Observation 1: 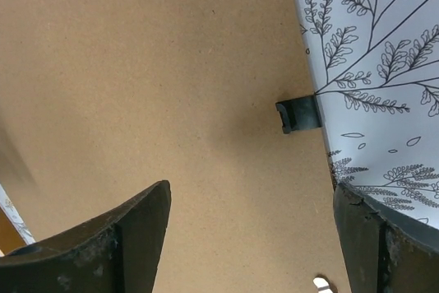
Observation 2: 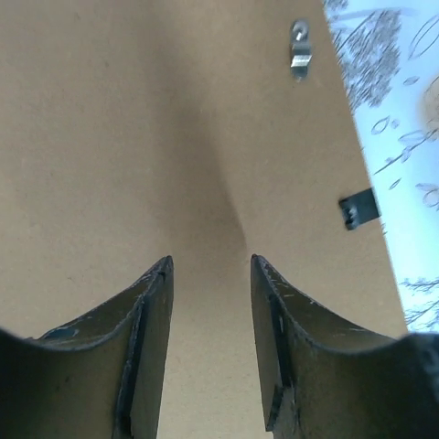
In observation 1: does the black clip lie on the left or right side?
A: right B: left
A

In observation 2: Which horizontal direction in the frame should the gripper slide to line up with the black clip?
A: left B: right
B

